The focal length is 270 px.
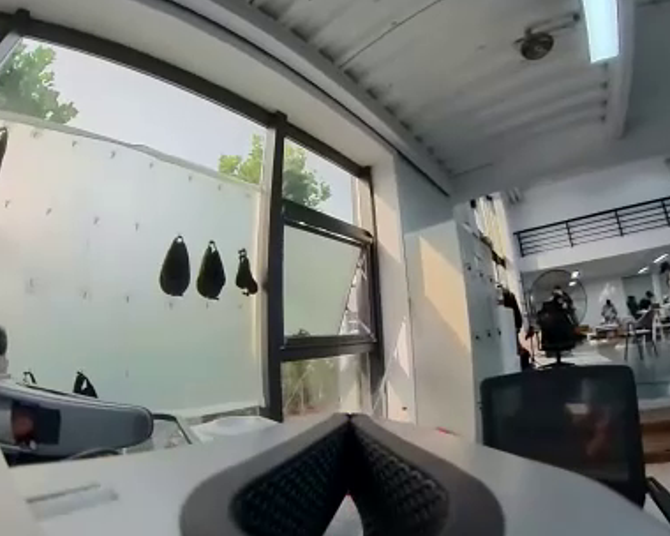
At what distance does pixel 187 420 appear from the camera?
1.01 metres

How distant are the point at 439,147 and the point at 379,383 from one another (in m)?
2.23

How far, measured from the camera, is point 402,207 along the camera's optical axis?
2041 millimetres

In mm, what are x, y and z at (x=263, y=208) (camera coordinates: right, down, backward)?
(-407, -338, -1497)

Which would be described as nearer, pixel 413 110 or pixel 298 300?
pixel 298 300

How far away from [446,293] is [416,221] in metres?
0.78

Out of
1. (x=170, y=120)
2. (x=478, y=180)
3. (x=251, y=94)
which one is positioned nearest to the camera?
(x=170, y=120)

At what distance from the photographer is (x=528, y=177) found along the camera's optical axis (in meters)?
2.26

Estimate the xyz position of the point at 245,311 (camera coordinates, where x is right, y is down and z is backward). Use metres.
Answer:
(-0.461, 0.219, -1.338)

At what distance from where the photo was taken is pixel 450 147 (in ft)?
7.83

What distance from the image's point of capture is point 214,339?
46.97 inches

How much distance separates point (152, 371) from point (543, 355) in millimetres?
4527

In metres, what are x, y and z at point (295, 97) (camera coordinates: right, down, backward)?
(-0.257, -1.074, -1.544)

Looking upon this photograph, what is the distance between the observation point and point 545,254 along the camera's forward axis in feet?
17.04

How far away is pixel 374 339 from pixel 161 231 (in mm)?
1510

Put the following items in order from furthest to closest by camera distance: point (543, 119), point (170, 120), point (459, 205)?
point (459, 205) > point (543, 119) > point (170, 120)

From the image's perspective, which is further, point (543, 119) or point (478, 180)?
point (478, 180)

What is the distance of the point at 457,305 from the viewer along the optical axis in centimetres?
154.6

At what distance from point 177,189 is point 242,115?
0.68 m

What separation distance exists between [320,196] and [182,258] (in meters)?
1.08

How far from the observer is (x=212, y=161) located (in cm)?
136.0

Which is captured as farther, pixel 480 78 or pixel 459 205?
pixel 459 205

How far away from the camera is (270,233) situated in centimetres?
144.0
